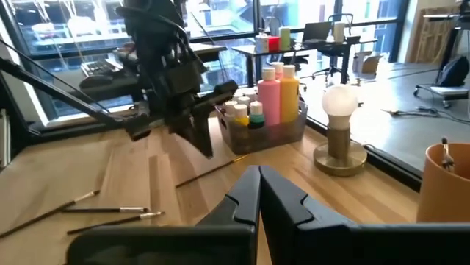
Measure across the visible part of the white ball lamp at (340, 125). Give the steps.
Real size: about 16.1 cm
Opposite edges: (340, 85), (340, 176)
Size in pixels = 176 - 85 = 91 px
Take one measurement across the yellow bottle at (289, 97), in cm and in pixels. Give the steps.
Real size: about 12.5 cm
Opposite edges: (289, 65), (290, 121)
Size in pixels = sqrt((290 - 289)^2 + (121 - 65)^2) = 56 px
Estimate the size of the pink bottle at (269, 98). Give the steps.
Real size: about 12.5 cm
Opposite edges: (269, 68), (269, 125)
Size in pixels = 125 - 68 = 57 px
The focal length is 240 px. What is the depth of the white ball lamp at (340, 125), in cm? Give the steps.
Depth = focal length * real size / size in pixels = 240 * 16.1 / 91 = 42.5 cm
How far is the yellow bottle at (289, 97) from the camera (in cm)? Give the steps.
Depth = focal length * real size / size in pixels = 240 * 12.5 / 56 = 53.6 cm
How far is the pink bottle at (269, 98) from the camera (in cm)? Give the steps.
Depth = focal length * real size / size in pixels = 240 * 12.5 / 57 = 52.6 cm
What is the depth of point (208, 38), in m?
3.504
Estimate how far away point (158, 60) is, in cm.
33.1
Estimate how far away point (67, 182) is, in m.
0.471
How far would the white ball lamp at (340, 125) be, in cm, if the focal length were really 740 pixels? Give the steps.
Depth = focal length * real size / size in pixels = 740 * 16.1 / 91 = 130.9 cm
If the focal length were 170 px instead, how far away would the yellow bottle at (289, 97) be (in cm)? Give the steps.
Depth = focal length * real size / size in pixels = 170 * 12.5 / 56 = 37.9 cm
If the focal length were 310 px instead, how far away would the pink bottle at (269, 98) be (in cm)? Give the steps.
Depth = focal length * real size / size in pixels = 310 * 12.5 / 57 = 68.0 cm
